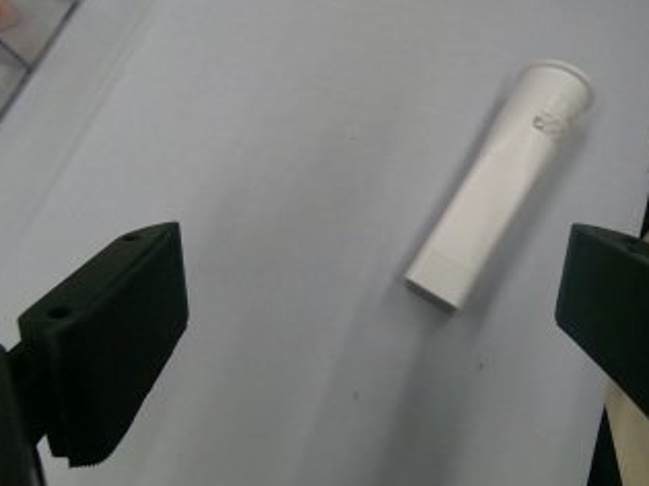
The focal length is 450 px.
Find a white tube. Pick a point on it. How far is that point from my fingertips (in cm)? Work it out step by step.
Where the fingertips would meet: pixel (378, 268), depth ≈ 11.4 cm
White tube: pixel (501, 182), depth ≈ 14.7 cm
Ahead = object depth − fingertip depth = 14.7 − 11.4 = 3.3 cm
Right of the fingertips ≈ 4.4 cm
Down from the fingertips ≈ -2.6 cm
Distance = √(ahead² + right² + down²) = √(3.3² + 4.4² + (-2.6)²) = 6.1 cm
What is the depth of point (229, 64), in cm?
19.6
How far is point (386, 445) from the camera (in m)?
0.144
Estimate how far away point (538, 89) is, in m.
0.152
